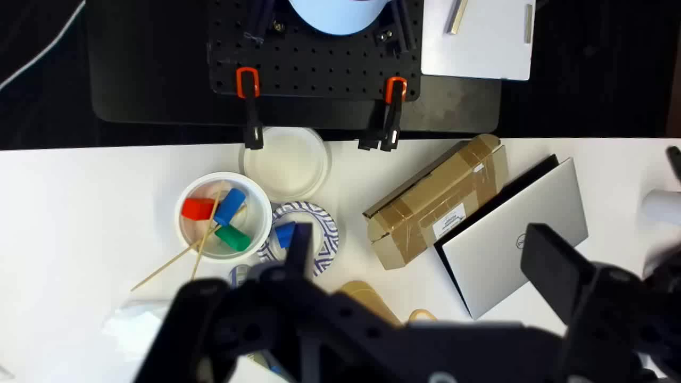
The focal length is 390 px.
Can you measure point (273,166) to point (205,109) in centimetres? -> 15.8 cm
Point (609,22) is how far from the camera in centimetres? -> 176.1 cm
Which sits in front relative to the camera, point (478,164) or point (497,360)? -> Point (497,360)
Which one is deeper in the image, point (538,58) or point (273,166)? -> Point (538,58)
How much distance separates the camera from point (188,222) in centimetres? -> 65.8 cm
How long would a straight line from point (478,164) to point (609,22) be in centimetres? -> 160.4 cm
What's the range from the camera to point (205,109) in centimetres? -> 59.0 cm
